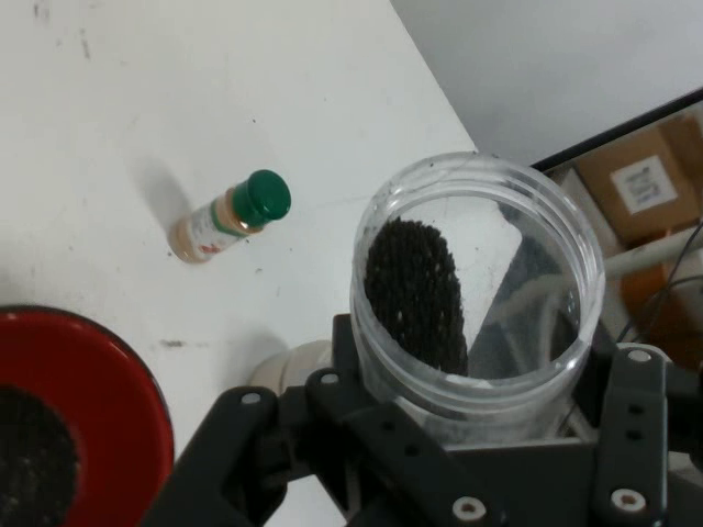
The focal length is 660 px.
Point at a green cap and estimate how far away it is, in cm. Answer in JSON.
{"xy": [259, 198], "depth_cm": 43.8}
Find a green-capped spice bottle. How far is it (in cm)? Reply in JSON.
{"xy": [237, 214], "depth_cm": 45.0}
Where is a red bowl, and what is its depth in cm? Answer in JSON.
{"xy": [62, 357], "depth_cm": 37.3}
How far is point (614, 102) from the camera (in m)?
1.064
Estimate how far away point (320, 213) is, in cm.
63.5
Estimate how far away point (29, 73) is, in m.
0.459
